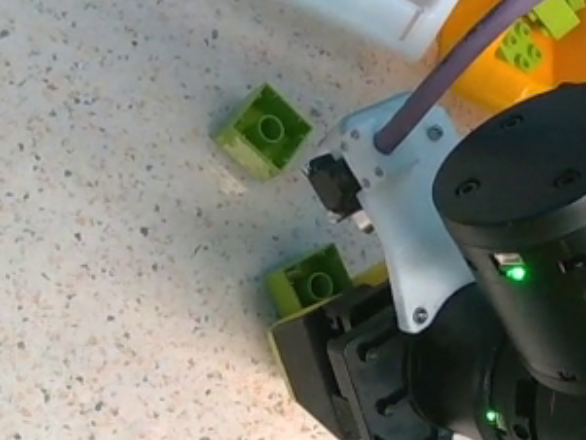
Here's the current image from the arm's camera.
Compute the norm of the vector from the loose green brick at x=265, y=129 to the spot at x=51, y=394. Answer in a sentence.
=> Taking depth into account, the loose green brick at x=265, y=129 and the spot at x=51, y=394 are 147 millimetres apart.
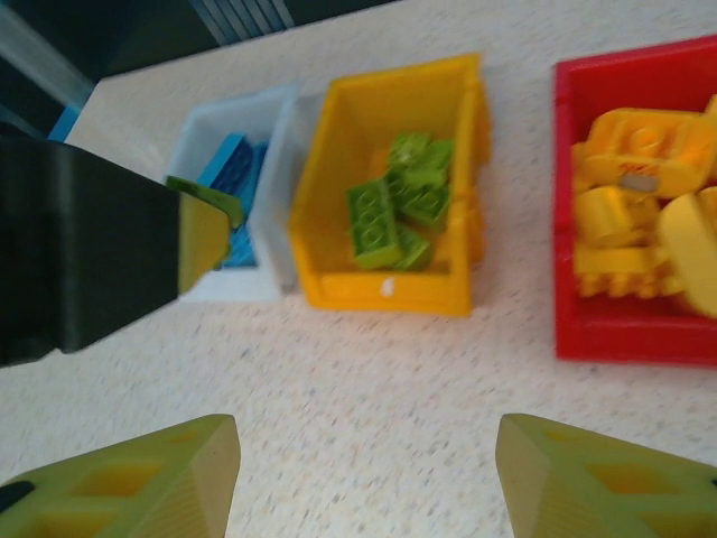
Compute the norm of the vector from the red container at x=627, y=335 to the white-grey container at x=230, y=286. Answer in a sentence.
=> Taking depth into account, the red container at x=627, y=335 and the white-grey container at x=230, y=286 are 274 millimetres apart.
